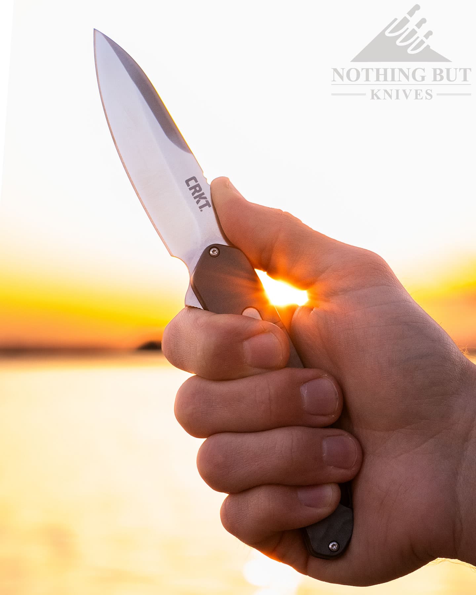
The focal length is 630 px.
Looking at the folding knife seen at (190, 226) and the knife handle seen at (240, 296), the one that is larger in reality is the folding knife.
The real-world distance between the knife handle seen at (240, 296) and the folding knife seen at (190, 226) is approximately 31 millimetres.
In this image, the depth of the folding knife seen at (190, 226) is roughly 226 millimetres.
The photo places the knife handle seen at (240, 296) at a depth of 221 millimetres.
